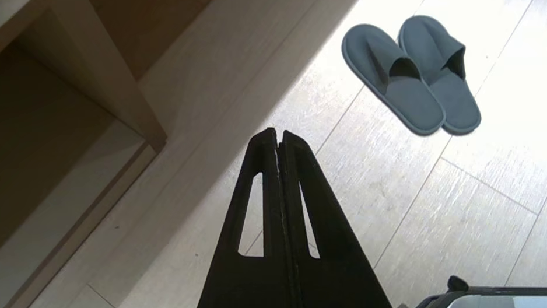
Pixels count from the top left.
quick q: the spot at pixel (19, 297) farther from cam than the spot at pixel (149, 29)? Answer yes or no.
No.
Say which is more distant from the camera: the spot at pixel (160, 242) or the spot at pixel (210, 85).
The spot at pixel (210, 85).
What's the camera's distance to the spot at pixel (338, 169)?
735mm.
